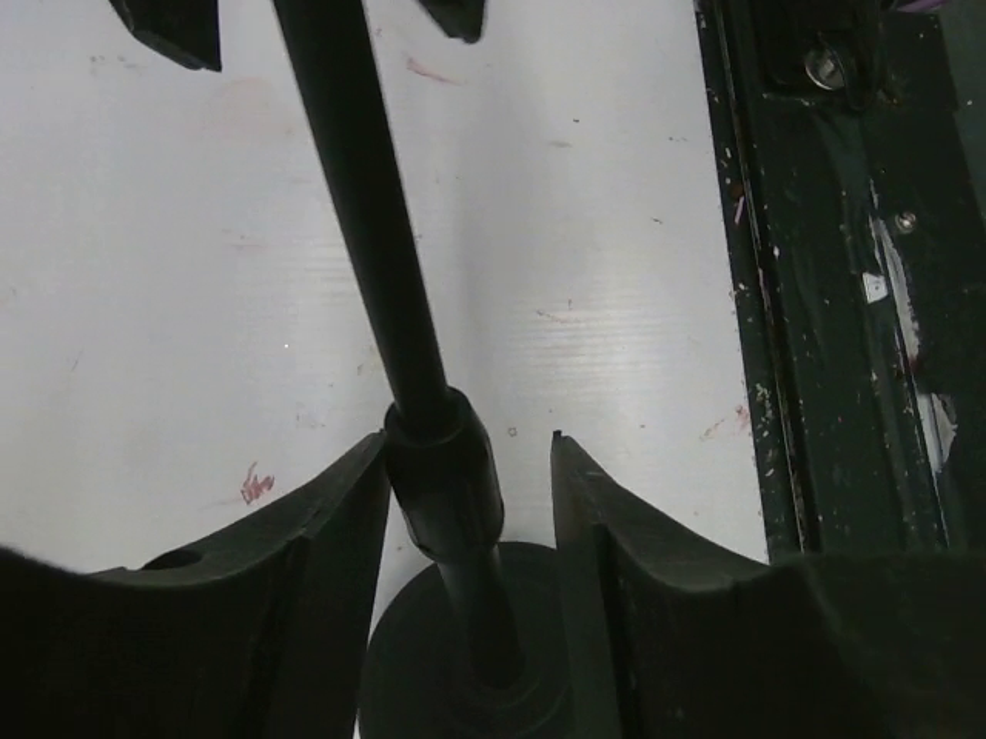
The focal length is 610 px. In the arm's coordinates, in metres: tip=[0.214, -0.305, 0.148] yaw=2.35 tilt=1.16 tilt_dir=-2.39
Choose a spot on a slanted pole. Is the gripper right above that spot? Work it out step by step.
Slanted pole: pixel (362, 202)
Where the gripper would land: (471, 452)
Offset right in the image ≈ -0.018 m
Offset up in the image ≈ 0.027 m
Image right, in the arm's axes = (cos(yaw), sin(yaw)) = (cos(2.35), sin(2.35)) = (-0.703, 0.711)
Image up, in the arm's axes = (-sin(yaw), cos(yaw)) = (-0.711, -0.703)
Move = offset right × image right + offset up × image up = -0.018 × (-0.703, 0.711) + 0.027 × (-0.711, -0.703) = (-0.007, -0.032) m
Goal = tip + move = (0.214, -0.305) + (-0.007, -0.032) = (0.207, -0.337) m
Distance to move = √((-0.007)² + (-0.032)²) = 0.033 m
Lined up (within 0.02 m)? 0.033 ≥ 0.02, so no
